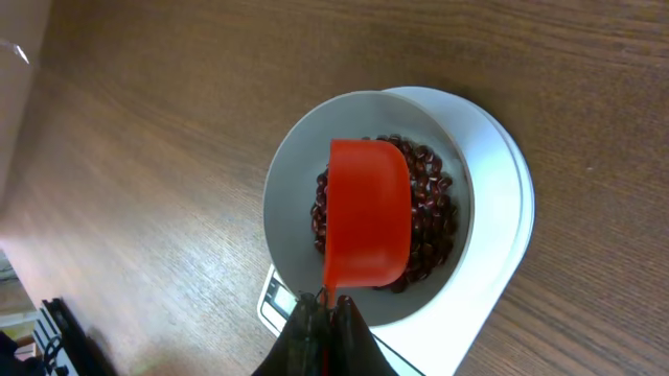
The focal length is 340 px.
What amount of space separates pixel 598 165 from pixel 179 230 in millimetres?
381

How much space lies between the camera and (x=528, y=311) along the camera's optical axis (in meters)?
0.200

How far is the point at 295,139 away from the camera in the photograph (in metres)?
0.200

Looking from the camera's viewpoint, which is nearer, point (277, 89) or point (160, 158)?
point (277, 89)

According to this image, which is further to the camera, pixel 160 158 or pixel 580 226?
pixel 160 158

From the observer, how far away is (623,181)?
18.3 cm

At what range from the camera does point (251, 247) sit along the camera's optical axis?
0.323 metres

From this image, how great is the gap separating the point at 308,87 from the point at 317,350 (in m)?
0.263

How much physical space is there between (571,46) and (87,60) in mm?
665

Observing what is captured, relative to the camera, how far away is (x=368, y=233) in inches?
3.71

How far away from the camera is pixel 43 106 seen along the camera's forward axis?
0.638m

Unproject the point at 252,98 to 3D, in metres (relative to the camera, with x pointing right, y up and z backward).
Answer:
(-0.080, 0.089, -0.341)

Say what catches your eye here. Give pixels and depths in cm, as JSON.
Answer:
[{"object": "red scoop", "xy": [365, 213], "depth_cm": 9.5}, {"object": "white bowl", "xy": [284, 179], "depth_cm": 20.8}, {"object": "beans", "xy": [431, 193], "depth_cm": 19.0}]

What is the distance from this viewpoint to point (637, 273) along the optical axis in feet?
0.580

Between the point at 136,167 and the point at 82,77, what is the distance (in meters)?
0.251

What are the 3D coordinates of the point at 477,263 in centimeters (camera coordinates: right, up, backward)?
(7.9, -4.1, -18.3)

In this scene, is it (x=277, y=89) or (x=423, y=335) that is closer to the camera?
(x=423, y=335)

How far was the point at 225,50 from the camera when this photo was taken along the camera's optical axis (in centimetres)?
37.0
